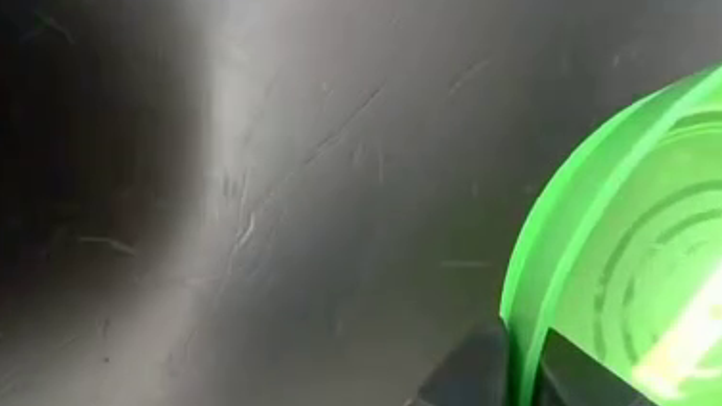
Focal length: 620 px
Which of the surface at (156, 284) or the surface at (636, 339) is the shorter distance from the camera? The surface at (636, 339).
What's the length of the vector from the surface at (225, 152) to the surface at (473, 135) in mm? 88 mm.
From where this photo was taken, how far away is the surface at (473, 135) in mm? 228 mm.
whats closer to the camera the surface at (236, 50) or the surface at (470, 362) The surface at (470, 362).
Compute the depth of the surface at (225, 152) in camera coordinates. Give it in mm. 219 mm.
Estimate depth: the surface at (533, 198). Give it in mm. 230 mm.
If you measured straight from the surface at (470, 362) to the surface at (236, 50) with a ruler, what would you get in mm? 166 mm.
